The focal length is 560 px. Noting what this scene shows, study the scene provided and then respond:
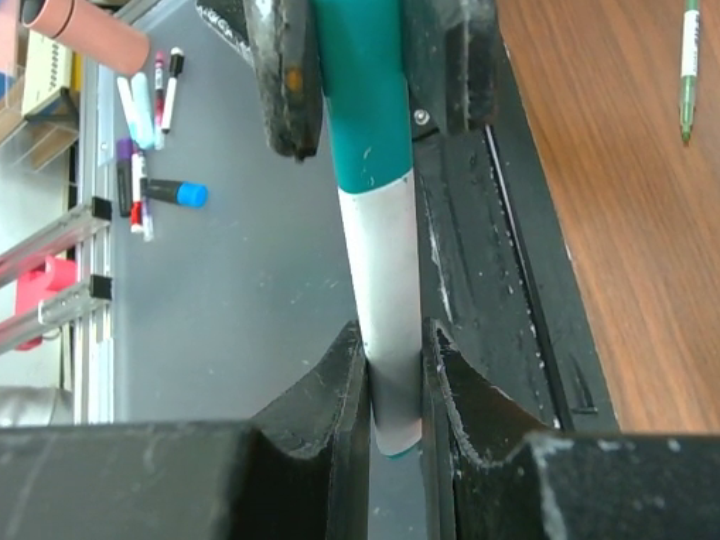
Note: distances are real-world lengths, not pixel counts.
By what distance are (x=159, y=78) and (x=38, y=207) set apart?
1.987m

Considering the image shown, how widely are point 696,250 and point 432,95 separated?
341 mm

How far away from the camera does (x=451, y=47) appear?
0.059 m

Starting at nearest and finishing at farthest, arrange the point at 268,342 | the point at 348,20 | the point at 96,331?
the point at 348,20 → the point at 268,342 → the point at 96,331

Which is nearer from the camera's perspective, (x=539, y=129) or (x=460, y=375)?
(x=460, y=375)

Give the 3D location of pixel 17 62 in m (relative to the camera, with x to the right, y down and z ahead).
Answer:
(-1.303, -0.792, 2.188)

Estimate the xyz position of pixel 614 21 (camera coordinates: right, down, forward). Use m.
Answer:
(0.191, -0.186, 0.397)

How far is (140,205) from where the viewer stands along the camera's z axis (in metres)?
0.696

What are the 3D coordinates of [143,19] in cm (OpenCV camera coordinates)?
(-30.8, -35.9, 80.5)

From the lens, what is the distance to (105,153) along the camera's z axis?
0.790 meters

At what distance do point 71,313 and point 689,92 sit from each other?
72.0cm

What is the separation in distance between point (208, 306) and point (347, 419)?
540 mm

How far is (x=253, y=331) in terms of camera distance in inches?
21.72

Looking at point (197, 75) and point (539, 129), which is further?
point (197, 75)

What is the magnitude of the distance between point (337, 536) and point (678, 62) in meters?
0.413

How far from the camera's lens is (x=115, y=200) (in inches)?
29.26

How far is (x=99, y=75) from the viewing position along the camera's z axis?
83.7cm

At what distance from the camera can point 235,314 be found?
1.877 ft

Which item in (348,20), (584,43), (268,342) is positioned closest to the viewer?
(348,20)

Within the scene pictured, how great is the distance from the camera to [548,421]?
14.70 inches

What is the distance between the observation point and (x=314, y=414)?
0.083 m

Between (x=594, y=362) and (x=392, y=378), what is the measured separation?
28.6 centimetres

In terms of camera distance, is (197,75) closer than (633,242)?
No
